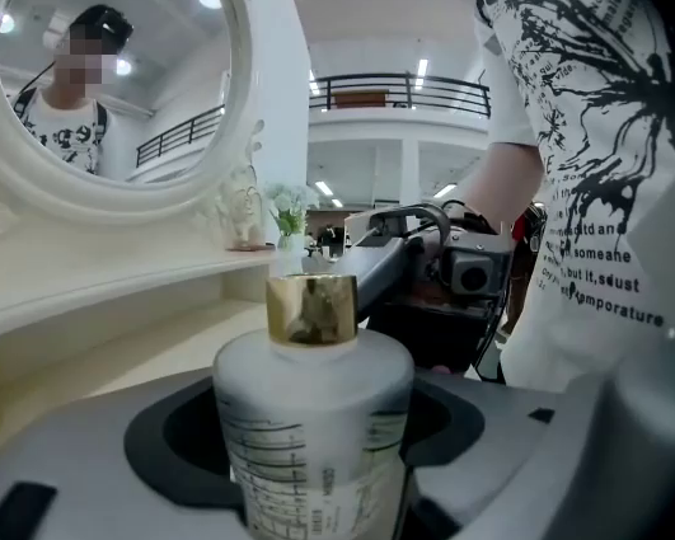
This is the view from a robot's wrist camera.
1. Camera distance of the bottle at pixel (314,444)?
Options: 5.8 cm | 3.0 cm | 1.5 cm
5.8 cm
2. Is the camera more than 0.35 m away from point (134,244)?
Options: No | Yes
No
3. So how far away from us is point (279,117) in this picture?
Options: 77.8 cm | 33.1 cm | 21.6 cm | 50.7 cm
50.7 cm
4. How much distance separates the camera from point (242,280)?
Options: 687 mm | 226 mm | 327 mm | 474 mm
327 mm
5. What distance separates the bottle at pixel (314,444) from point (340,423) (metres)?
0.013 m
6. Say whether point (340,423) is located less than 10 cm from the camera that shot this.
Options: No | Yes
Yes
